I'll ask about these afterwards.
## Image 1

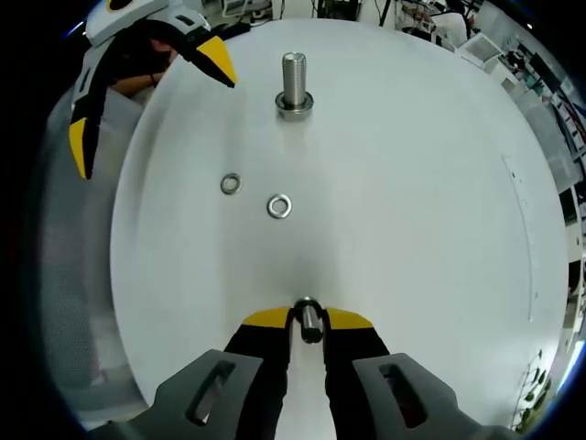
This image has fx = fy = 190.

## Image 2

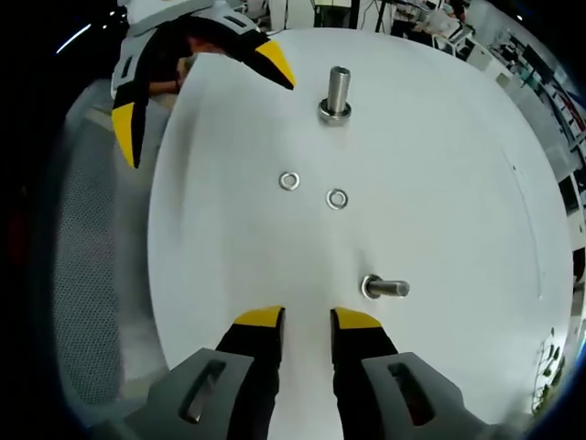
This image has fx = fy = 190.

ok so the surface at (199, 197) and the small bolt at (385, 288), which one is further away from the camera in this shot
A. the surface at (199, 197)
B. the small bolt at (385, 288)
A. the surface at (199, 197)
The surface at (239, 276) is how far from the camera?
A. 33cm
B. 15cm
B. 15cm
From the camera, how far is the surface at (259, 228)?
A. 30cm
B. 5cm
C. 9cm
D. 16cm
D. 16cm
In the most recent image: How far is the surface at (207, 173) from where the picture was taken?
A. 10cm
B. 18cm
B. 18cm
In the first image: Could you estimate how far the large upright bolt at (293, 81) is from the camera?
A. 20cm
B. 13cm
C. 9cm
B. 13cm
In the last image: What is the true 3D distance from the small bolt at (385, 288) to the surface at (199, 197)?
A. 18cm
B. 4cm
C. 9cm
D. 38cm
A. 18cm
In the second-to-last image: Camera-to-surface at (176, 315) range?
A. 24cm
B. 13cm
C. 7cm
B. 13cm
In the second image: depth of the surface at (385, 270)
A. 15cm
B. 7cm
A. 15cm
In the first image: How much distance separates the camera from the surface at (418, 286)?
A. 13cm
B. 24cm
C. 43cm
A. 13cm
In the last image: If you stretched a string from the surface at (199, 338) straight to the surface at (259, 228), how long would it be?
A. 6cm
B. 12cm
B. 12cm
